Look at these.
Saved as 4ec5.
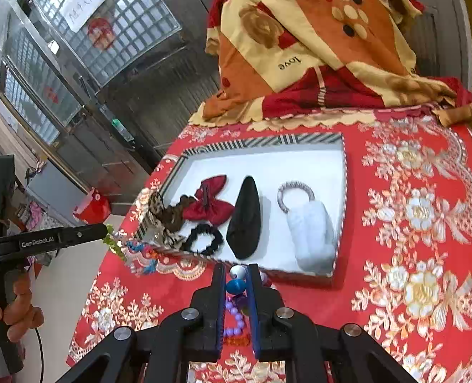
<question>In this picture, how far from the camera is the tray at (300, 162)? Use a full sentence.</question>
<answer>The tray at (300, 162) sits 13.9 in from the camera.</answer>
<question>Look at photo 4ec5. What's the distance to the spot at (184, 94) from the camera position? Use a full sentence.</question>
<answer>The estimated depth of the spot at (184, 94) from the camera is 34.8 in.</answer>
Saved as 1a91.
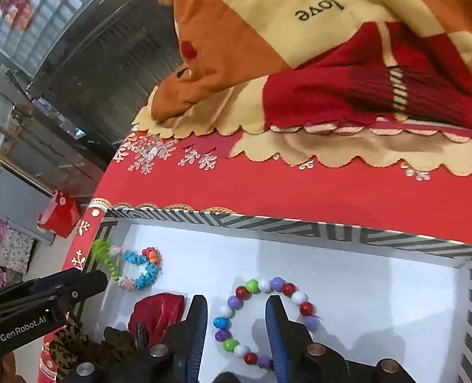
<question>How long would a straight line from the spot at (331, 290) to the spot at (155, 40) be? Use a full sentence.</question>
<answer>The spot at (331, 290) and the spot at (155, 40) are 24.9 in apart.</answer>
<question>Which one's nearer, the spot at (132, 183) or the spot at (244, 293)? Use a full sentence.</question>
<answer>Comparing how far the spot at (132, 183) and the spot at (244, 293) are from the camera, the nearer is the spot at (244, 293).</answer>
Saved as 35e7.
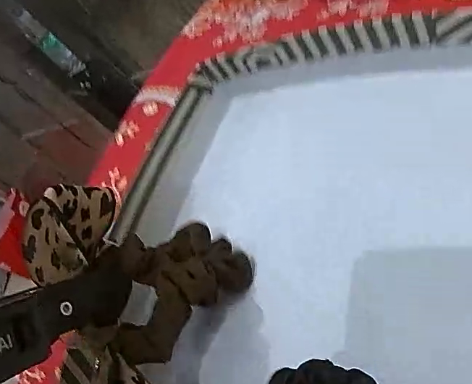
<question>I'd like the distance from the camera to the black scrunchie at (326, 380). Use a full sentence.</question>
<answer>The distance from the camera to the black scrunchie at (326, 380) is 5.2 in.</answer>
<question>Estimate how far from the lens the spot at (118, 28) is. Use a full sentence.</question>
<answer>The spot at (118, 28) sits 38.3 in from the camera.</answer>
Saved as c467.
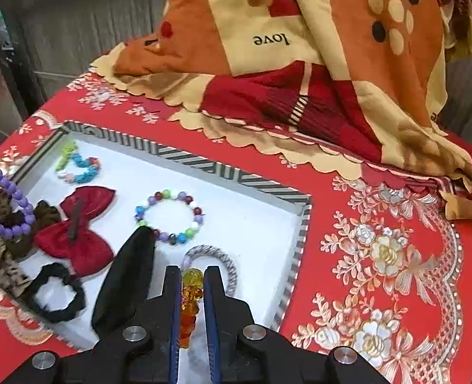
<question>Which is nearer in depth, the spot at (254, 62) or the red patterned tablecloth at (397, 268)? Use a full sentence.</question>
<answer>Looking at the spot at (254, 62) and the red patterned tablecloth at (397, 268), the camera sits closer to the red patterned tablecloth at (397, 268).</answer>
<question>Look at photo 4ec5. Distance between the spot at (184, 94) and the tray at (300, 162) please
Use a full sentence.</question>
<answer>The segment joining the spot at (184, 94) and the tray at (300, 162) has a length of 28.8 in.</answer>
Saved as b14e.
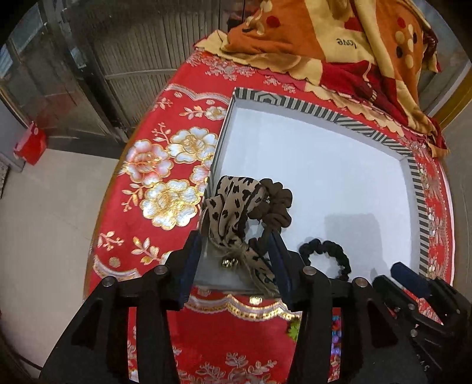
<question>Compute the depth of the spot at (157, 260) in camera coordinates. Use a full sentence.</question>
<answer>The distance between the camera and the spot at (157, 260) comes out to 6.5 in.</answer>
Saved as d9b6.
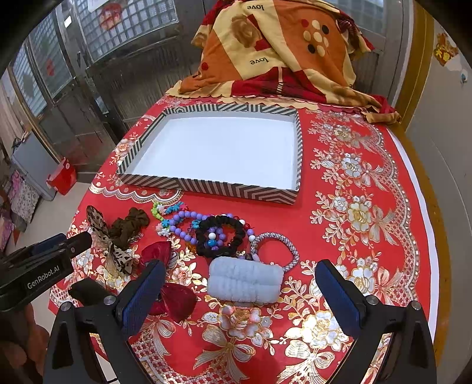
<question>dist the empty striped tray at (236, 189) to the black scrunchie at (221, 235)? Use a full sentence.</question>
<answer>The segment joining the empty striped tray at (236, 189) and the black scrunchie at (221, 235) has a length of 2.7 in.</answer>
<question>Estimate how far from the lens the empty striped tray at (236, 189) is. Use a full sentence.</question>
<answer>The camera is separated from the empty striped tray at (236, 189) by 10.1 in.</answer>
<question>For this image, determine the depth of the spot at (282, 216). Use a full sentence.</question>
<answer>From the viewpoint of this photo, the spot at (282, 216) is 10.1 in away.</answer>
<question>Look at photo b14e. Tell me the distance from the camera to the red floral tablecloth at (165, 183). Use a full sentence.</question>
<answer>The depth of the red floral tablecloth at (165, 183) is 7.6 in.</answer>
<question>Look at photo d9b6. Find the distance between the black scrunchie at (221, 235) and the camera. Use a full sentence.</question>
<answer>The camera is separated from the black scrunchie at (221, 235) by 9.5 in.</answer>
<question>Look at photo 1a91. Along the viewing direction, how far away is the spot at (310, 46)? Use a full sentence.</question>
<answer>The spot at (310, 46) appears at a camera distance of 9.5 in.</answer>
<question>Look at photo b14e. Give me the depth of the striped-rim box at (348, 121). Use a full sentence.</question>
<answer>The image puts the striped-rim box at (348, 121) at a depth of 8.2 in.</answer>
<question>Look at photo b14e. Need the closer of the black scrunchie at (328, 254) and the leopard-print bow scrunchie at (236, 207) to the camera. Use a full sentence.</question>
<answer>Depth-wise, of the black scrunchie at (328, 254) and the leopard-print bow scrunchie at (236, 207), the nearer is the leopard-print bow scrunchie.</answer>
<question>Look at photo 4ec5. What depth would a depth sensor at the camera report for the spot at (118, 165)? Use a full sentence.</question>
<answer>The z-distance from the camera to the spot at (118, 165) is 58.5 in.</answer>
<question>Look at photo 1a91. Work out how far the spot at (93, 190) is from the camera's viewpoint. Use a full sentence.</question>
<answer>The camera depth at the spot at (93, 190) is 62.1 in.</answer>
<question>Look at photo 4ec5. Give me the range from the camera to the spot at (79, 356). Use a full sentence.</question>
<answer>The camera is separated from the spot at (79, 356) by 10.5 in.</answer>
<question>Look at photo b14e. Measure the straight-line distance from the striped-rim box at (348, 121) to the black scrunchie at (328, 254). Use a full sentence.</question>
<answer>The distance of the striped-rim box at (348, 121) from the black scrunchie at (328, 254) is about 7.2 in.</answer>
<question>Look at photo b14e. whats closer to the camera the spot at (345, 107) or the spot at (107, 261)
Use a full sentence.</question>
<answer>Between the spot at (345, 107) and the spot at (107, 261), the one that comes first in depth is the spot at (107, 261).</answer>
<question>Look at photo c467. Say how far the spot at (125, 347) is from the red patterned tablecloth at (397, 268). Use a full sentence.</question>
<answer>The spot at (125, 347) and the red patterned tablecloth at (397, 268) are 12.9 in apart.</answer>
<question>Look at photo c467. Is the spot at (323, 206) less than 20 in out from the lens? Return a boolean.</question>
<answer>true</answer>
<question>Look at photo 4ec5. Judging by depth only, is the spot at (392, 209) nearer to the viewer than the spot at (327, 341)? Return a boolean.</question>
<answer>false</answer>
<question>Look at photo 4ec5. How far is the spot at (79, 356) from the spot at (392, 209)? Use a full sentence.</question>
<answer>A string stretched from the spot at (79, 356) to the spot at (392, 209) would measure 24.2 in.</answer>
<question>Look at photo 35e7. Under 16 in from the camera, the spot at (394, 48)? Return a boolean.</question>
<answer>true</answer>
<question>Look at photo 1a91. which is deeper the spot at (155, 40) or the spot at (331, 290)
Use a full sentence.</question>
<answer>Of the spot at (155, 40) and the spot at (331, 290), the more remote from the camera is the spot at (155, 40).</answer>
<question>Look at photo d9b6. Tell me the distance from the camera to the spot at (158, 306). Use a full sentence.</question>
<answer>The spot at (158, 306) sits 7.5 in from the camera.</answer>
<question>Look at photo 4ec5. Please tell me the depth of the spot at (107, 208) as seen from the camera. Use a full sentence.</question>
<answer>Measured from the camera, the spot at (107, 208) is 89.2 in away.</answer>
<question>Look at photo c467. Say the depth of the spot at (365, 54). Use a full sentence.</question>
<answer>The spot at (365, 54) appears at a camera distance of 15.5 in.</answer>
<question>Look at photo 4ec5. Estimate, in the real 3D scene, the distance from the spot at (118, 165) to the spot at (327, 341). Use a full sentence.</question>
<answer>The distance from the spot at (118, 165) to the spot at (327, 341) is 67.6 in.</answer>
